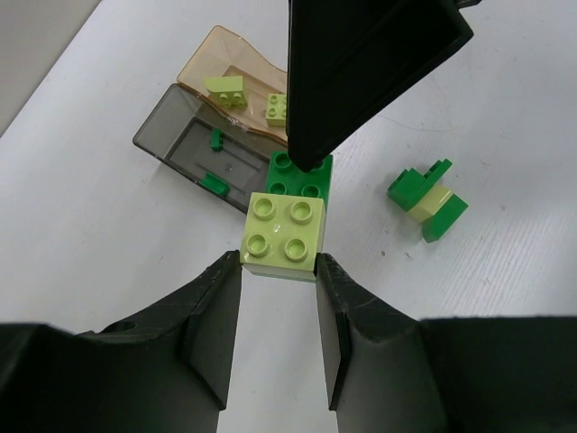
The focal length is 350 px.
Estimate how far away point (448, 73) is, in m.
0.424
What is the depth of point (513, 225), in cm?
38.7
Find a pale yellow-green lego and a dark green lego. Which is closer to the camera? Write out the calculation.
Pale yellow-green lego: pixel (284, 227), depth ~ 14.3 cm
Dark green lego: pixel (302, 174), depth ~ 16.4 cm
Comparison: 14.3 < 16.4
Answer: pale yellow-green lego
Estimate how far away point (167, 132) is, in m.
0.404
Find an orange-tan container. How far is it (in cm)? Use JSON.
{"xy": [235, 68], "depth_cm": 44.4}
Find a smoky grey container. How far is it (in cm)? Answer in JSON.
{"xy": [195, 148], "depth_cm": 42.7}
